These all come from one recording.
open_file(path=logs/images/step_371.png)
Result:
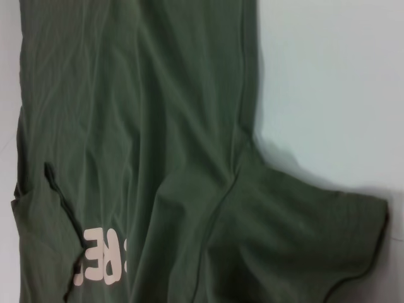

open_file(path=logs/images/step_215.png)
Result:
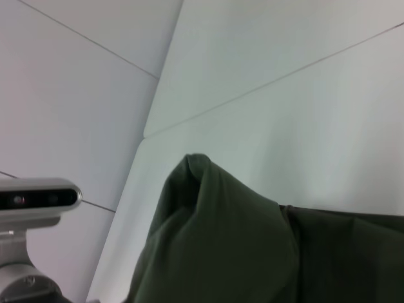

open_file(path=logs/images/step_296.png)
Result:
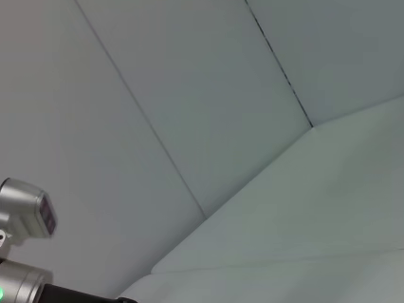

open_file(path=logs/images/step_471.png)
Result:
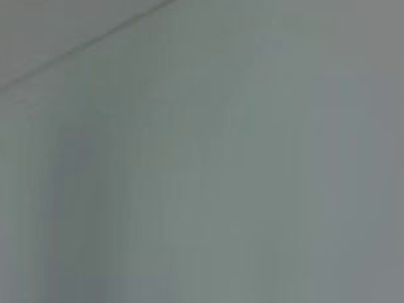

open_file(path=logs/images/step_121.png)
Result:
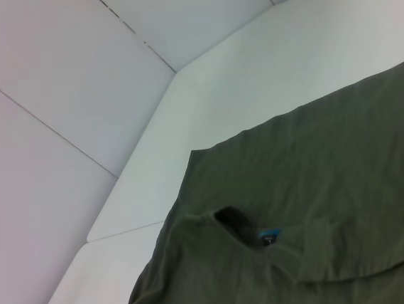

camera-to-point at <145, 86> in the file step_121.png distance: 125.2 centimetres
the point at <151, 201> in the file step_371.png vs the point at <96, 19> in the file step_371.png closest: the point at <151, 201> in the file step_371.png
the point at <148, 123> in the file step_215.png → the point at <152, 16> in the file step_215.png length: 33.7 centimetres
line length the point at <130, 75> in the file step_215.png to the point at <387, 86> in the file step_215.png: 77.7 centimetres
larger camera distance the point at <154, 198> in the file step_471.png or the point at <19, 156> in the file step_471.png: the point at <19, 156> in the file step_471.png
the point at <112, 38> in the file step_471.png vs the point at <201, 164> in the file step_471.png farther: the point at <112, 38> in the file step_471.png
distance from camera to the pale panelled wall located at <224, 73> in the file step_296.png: 130.1 centimetres
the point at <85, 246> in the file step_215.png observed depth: 95.0 centimetres
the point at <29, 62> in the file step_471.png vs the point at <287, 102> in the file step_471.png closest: the point at <287, 102> in the file step_471.png
